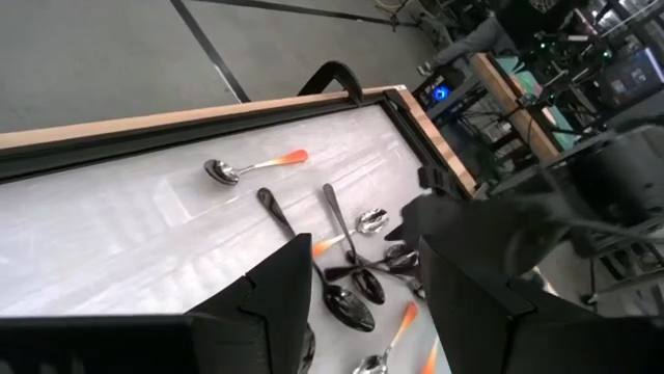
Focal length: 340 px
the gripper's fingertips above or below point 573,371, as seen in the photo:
Above.
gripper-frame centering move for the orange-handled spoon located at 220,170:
13.7 cm left and 5.0 cm down.
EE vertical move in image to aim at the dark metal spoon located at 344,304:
Down.
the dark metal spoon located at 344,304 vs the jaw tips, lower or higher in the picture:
Lower.
